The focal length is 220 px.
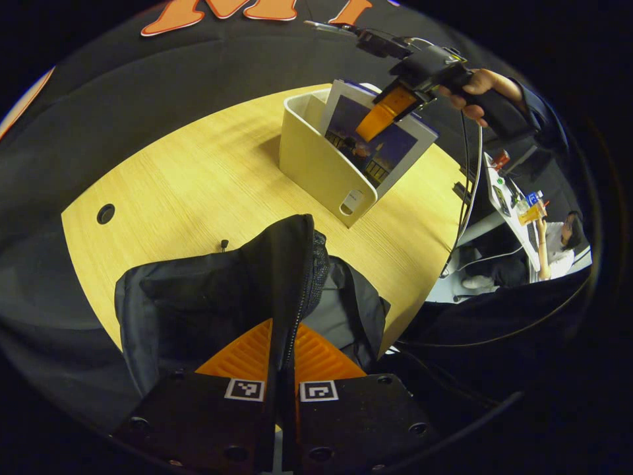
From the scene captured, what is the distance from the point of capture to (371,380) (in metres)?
0.066

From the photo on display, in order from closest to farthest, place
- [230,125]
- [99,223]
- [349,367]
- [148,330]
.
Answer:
[349,367]
[148,330]
[99,223]
[230,125]

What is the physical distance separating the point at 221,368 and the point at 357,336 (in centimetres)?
31.2

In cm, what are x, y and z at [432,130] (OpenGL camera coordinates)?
(14.2, 13.9, -18.9)

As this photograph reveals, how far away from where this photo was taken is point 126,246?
0.305 metres

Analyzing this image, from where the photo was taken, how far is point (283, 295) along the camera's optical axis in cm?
13.0

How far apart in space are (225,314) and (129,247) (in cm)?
27.0

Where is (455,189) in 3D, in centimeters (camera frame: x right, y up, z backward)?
(51.9, 19.5, -63.3)

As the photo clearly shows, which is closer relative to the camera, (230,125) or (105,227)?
(105,227)

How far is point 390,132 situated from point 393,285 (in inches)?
13.18

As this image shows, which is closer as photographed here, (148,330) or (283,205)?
(148,330)

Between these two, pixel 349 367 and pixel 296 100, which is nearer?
pixel 349 367

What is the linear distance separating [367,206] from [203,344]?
36.7cm

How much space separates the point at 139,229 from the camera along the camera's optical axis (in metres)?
0.326

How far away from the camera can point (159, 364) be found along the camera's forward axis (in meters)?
0.197

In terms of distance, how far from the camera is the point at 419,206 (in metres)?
0.537

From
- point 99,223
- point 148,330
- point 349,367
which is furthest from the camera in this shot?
point 99,223

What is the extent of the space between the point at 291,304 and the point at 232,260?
22.2 cm

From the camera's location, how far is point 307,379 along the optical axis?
74mm

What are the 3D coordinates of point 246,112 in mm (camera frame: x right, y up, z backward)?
(-194, 441, -518)

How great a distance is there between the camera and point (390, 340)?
1.227 feet

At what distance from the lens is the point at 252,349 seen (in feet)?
0.307

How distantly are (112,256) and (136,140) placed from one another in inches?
13.48
